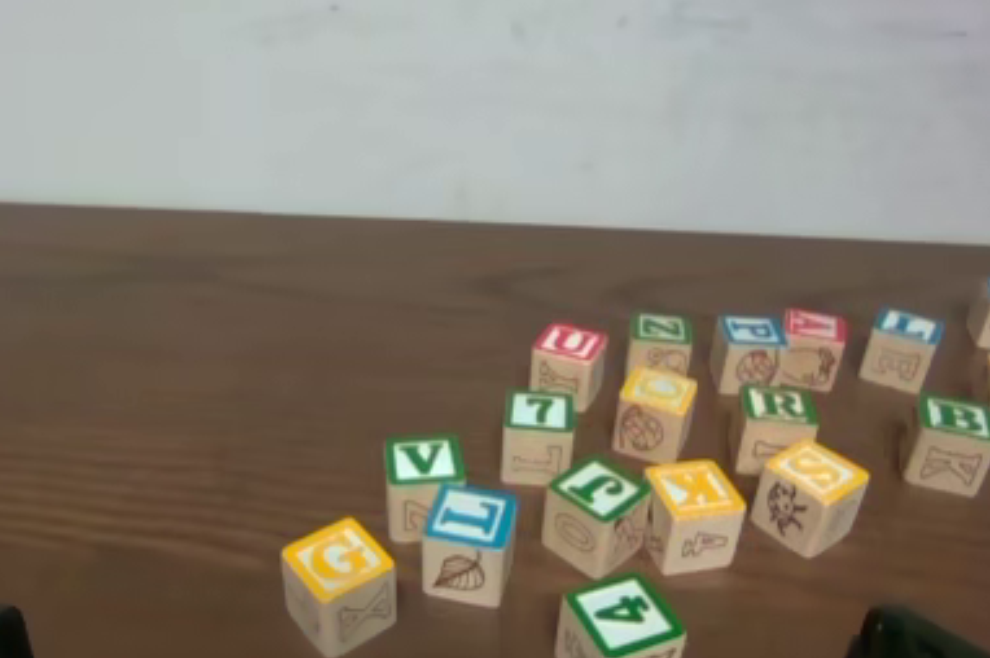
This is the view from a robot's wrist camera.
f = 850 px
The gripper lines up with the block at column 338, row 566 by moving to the left.
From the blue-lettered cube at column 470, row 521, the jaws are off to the left as seen in the photo.
